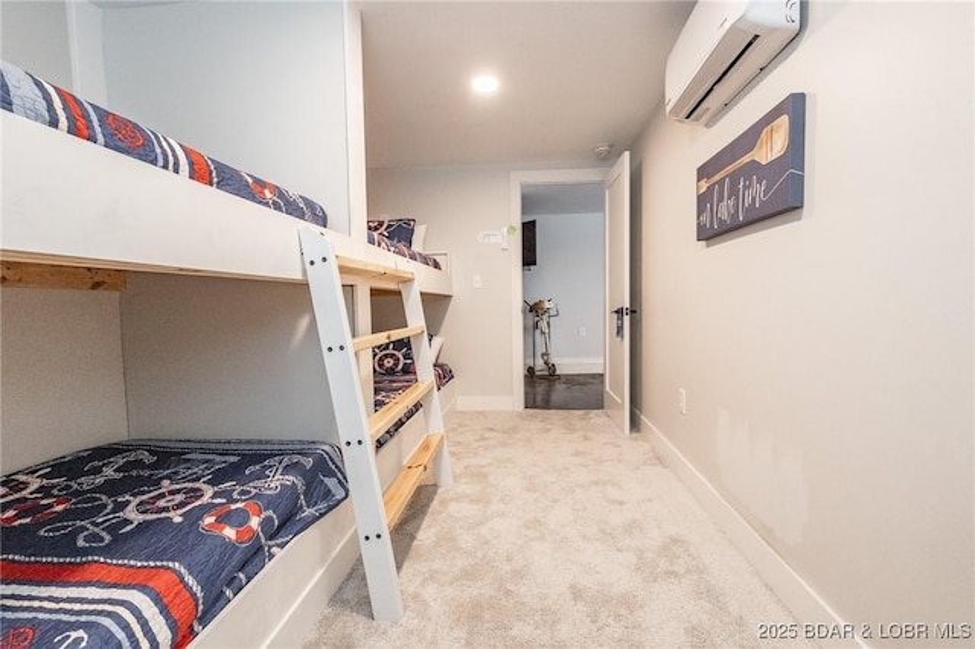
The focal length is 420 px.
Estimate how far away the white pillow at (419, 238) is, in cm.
322.5
